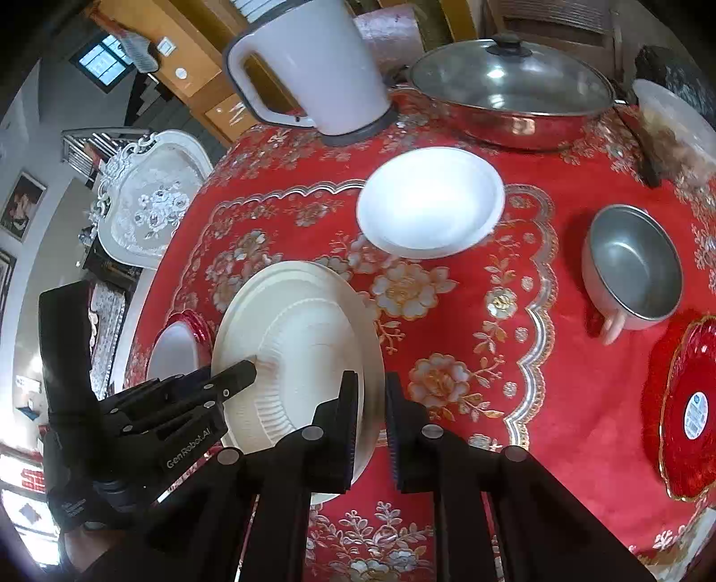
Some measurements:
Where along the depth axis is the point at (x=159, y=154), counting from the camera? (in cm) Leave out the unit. 58.9
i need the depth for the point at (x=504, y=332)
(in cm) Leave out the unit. 20.2
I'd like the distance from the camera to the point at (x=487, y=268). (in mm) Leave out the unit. 225
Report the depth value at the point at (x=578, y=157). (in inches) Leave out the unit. 8.5
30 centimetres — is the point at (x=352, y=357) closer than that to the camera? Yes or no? Yes.
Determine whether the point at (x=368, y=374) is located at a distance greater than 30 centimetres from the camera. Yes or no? No.
